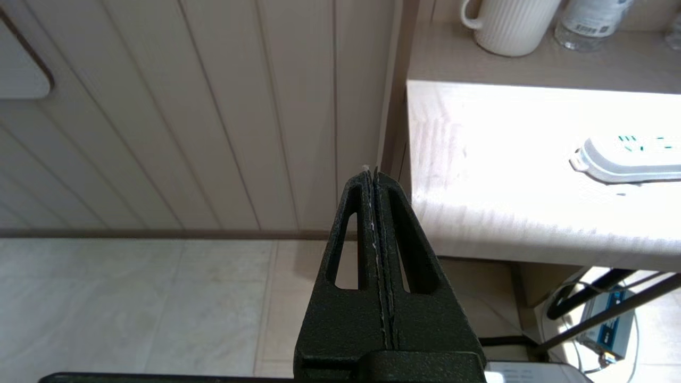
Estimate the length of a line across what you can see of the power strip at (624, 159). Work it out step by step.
Real size ≈ 5.2 cm
Edges: (624, 130), (624, 183)
Apparent size = 183 - 130 = 53 px
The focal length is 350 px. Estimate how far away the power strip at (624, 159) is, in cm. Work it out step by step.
Depth = focal length × real size / apparent size = 350 × 5.2 / 53 = 34.3 cm
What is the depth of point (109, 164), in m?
0.88
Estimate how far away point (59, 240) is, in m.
1.17
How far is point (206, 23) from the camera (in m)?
0.58
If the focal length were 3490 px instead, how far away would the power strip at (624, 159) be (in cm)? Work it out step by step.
Depth = focal length × real size / apparent size = 3490 × 5.2 / 53 = 342.4 cm
